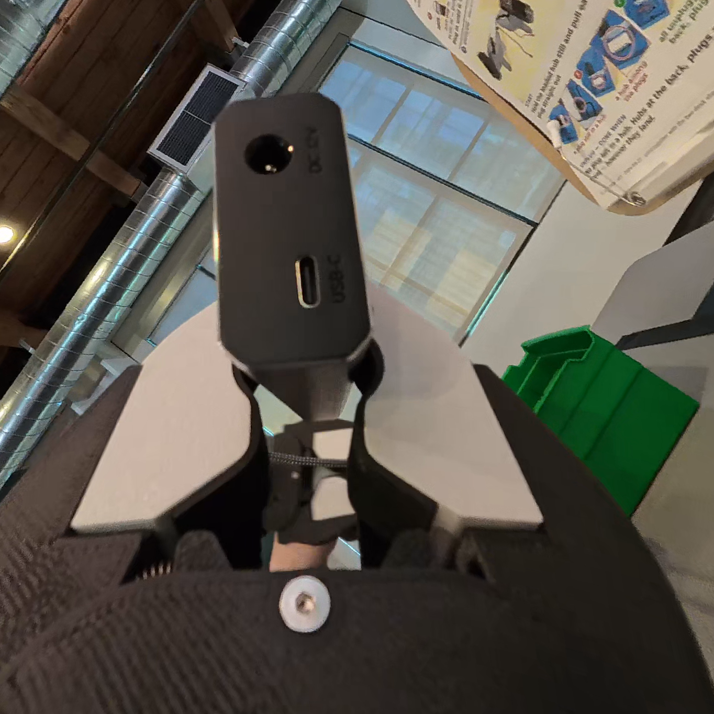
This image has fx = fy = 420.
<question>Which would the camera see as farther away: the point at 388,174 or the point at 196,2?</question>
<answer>It's the point at 388,174.</answer>
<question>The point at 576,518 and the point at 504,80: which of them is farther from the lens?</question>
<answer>It's the point at 504,80.</answer>
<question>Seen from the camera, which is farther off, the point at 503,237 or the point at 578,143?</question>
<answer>The point at 503,237 is further away.</answer>
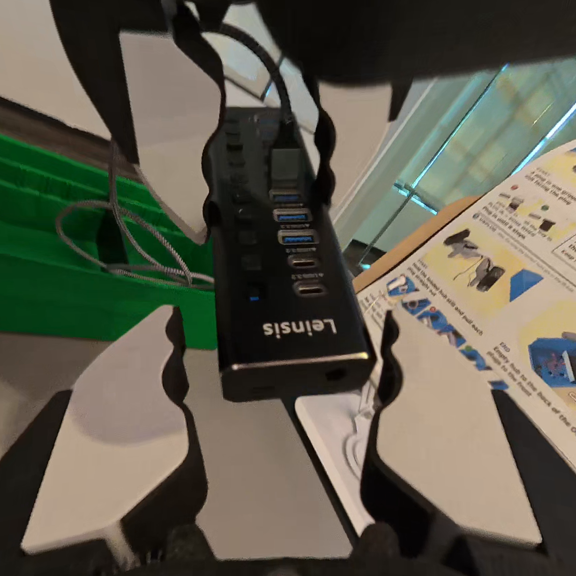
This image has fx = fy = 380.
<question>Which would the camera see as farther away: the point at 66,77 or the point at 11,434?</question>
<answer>It's the point at 66,77.</answer>
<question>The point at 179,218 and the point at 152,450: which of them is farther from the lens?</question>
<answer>It's the point at 179,218.</answer>
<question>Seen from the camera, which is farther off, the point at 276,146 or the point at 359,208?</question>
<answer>The point at 359,208 is further away.</answer>
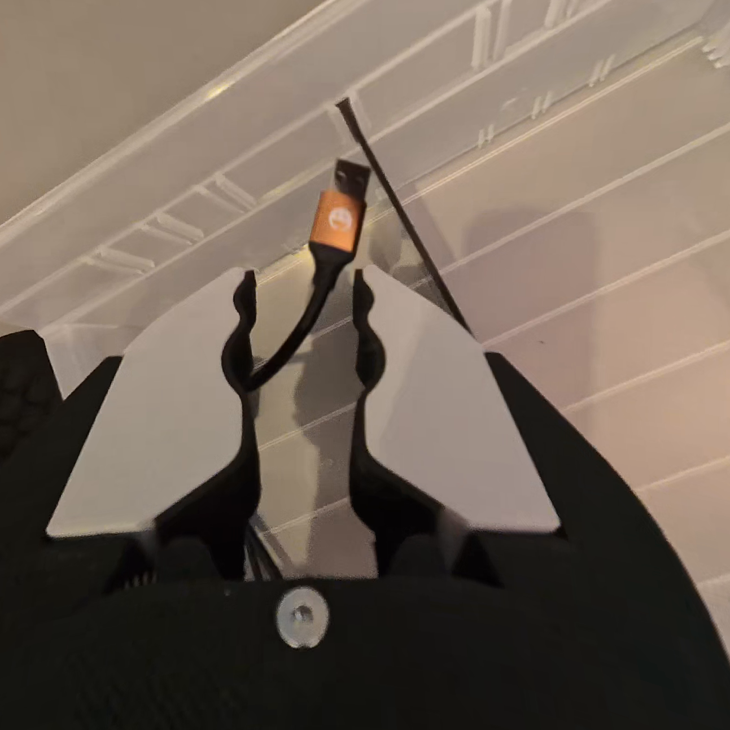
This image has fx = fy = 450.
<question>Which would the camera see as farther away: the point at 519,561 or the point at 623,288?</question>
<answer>It's the point at 623,288.</answer>
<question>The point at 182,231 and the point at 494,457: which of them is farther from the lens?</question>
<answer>It's the point at 182,231.</answer>
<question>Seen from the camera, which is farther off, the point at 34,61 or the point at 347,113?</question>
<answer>The point at 34,61 is further away.</answer>
